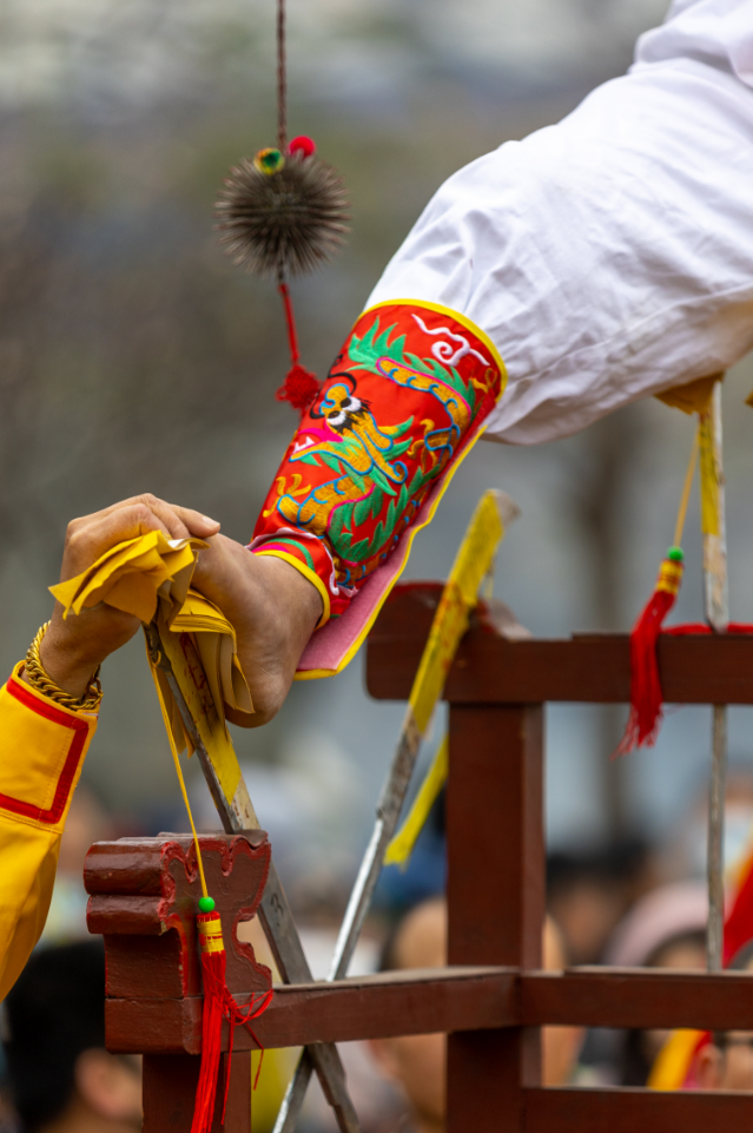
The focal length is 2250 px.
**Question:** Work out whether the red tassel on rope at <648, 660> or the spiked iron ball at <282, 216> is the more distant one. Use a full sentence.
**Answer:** When the red tassel on rope at <648, 660> and the spiked iron ball at <282, 216> are compared by camera distance, the farther is the red tassel on rope.

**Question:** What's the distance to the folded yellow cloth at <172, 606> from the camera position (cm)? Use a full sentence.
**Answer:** The estimated depth of the folded yellow cloth at <172, 606> from the camera is 139.8 cm.

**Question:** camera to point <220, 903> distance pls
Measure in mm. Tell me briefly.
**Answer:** The depth of point <220, 903> is 1481 mm.

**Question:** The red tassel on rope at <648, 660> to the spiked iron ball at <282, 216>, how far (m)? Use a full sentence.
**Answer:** A string stretched from the red tassel on rope at <648, 660> to the spiked iron ball at <282, 216> would measure 0.515 m.

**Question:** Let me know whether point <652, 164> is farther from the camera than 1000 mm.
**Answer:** Yep

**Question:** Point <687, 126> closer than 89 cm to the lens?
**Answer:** Nope

